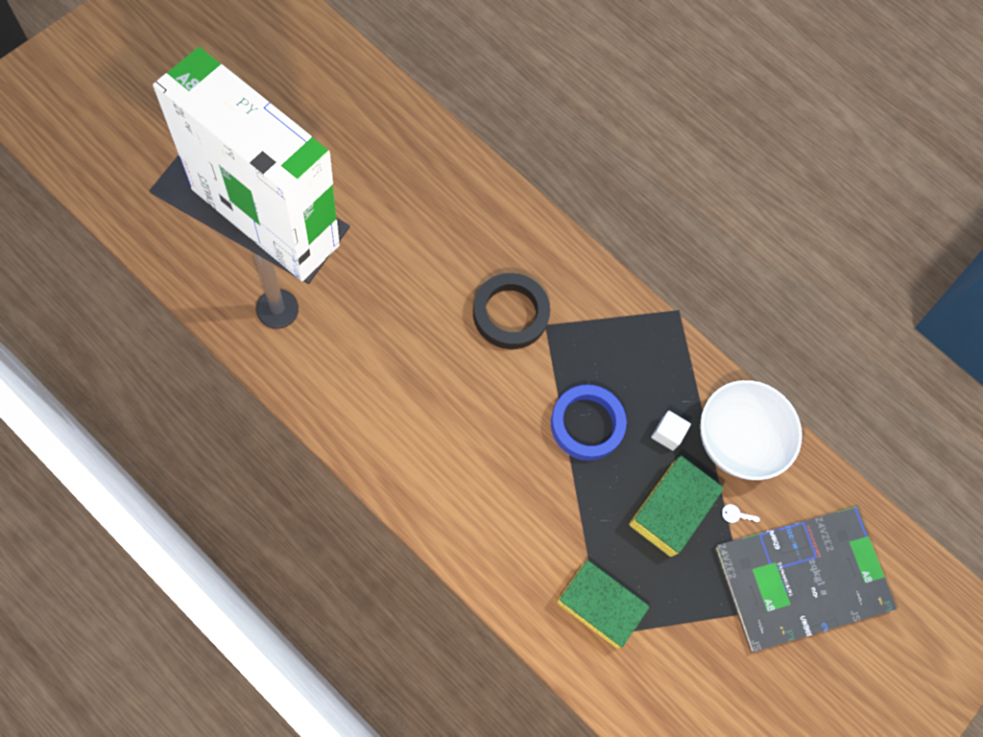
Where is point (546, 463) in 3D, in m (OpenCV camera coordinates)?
(0.077, 0.133, 1.399)

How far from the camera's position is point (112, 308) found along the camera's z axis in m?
2.28

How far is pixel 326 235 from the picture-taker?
109.3cm

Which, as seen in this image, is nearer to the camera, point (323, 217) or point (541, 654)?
point (323, 217)

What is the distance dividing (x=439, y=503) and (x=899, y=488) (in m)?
1.39

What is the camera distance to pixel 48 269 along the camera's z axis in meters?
2.29

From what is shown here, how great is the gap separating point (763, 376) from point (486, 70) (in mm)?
1054

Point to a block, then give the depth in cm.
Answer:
[670,430], 139.4 cm

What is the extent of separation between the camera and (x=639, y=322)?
1484mm

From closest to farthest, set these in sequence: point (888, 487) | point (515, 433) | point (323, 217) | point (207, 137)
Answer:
point (207, 137) < point (323, 217) < point (515, 433) < point (888, 487)

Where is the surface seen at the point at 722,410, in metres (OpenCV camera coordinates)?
(0.333, 0.060, 1.436)

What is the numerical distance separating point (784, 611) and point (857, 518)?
0.575 ft

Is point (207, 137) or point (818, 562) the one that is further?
point (818, 562)

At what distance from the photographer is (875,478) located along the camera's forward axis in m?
2.32

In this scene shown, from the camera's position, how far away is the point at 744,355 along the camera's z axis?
238.8 cm

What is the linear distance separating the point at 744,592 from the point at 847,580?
0.15 meters

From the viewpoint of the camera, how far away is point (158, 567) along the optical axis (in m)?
0.80

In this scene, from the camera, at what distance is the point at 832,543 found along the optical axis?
138.6 cm
